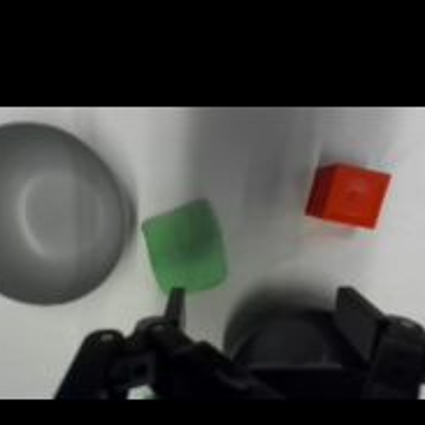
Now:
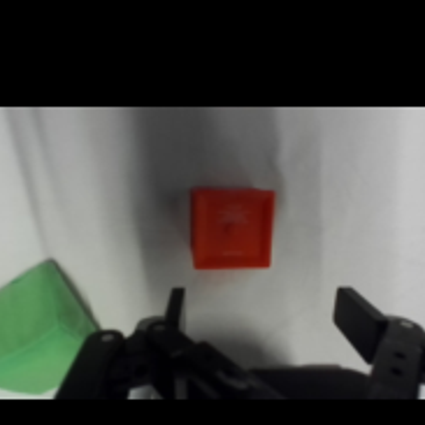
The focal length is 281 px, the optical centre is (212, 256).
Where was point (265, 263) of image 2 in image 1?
[372, 225]
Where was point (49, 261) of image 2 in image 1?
[204, 200]
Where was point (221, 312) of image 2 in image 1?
[313, 266]
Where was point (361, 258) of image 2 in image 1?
out of view
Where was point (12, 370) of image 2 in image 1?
[175, 266]
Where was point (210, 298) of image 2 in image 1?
[307, 253]
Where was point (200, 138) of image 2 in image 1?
[332, 134]
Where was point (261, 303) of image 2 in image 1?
[344, 266]
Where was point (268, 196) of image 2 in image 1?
[385, 177]
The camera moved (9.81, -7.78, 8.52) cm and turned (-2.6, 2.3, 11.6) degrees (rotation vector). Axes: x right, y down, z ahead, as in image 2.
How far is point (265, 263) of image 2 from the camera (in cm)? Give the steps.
Match in image 1: (372, 225)
Lens distortion: small
With the camera's turn undone = (372, 225) rotated by (2.6, -2.3, -11.6) degrees = (348, 183)
Shift in x = 348 − 265 = 83 px
Pixels from centre = 348 − 212 = 136 px
Depth = (focal length × move right − pixels from centre × move ahead) ÷ shift = (281 × 9.81 − 136 × 8.52) ÷ 83 = (2756.61 − 1158.72) ÷ 83 = 1597.89 ÷ 83 = 19.3 cm
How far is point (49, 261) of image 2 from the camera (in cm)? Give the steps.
Match in image 1: (204, 200)
Lens distortion: small
With the camera's turn undone = (204, 200) rotated by (2.6, -2.3, -11.6) degrees = (180, 190)
Shift in x = 180 − 49 = 131 px
Pixels from centre = 180 − 212 = -32 px
Depth = (focal length × move right − pixels from centre × move ahead) ÷ shift = (281 × 9.81 − (-32) × 8.52) ÷ 131 = (2756.61 − (-272.64)) ÷ 131 = 3029.25 ÷ 131 = 23.1 cm
